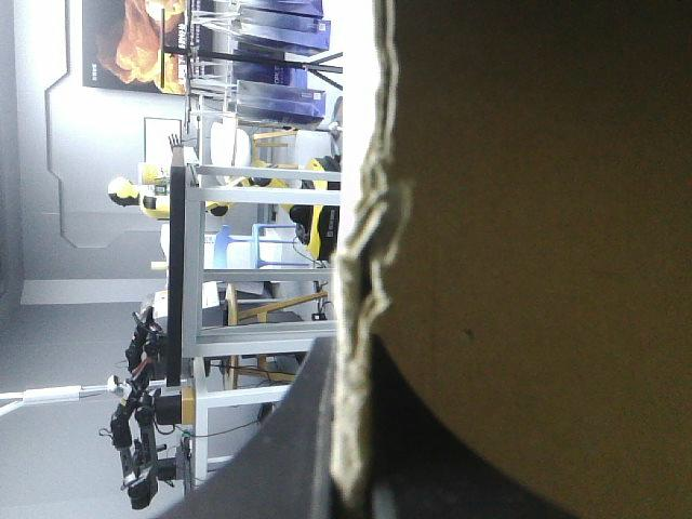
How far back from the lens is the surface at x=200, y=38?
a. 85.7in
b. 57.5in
a.
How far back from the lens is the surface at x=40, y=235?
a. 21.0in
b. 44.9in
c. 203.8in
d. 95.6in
c.
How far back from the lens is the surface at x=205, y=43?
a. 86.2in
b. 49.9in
a.
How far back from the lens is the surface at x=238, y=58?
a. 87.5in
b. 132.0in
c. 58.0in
a.
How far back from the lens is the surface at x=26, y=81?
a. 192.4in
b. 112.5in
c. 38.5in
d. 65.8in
a.
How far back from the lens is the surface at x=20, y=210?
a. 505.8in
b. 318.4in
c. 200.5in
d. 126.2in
c.
